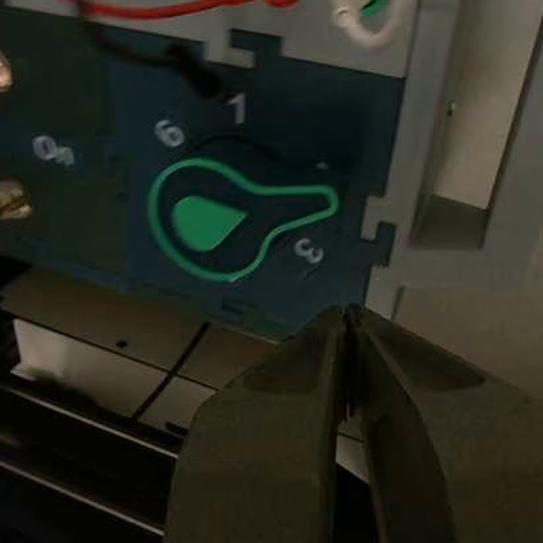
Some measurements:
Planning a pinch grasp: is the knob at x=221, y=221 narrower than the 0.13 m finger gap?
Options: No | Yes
Yes
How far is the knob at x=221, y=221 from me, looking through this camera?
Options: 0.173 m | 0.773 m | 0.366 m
0.173 m
